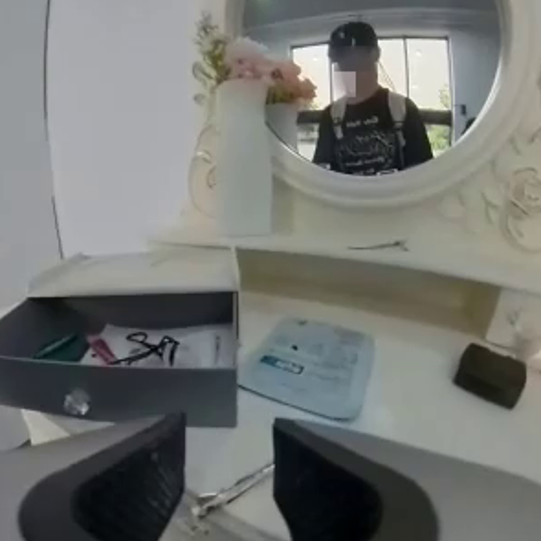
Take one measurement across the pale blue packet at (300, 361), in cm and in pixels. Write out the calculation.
Actual size ≈ 11.5 cm
Opposite edges: (257, 347), (367, 383)
Size in pixels = √((367 − 257)² + (383 − 347)²) = 116 px
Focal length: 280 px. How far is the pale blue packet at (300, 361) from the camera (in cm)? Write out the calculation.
Depth = focal length × actual size ÷ size in pixels = 280 × 11.5 ÷ 116 = 27.8 cm
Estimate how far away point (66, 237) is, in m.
0.944
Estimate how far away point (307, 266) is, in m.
0.468
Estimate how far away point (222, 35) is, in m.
0.314
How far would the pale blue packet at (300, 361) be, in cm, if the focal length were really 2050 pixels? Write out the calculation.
Depth = focal length × actual size ÷ size in pixels = 2050 × 11.5 ÷ 116 = 203.2 cm
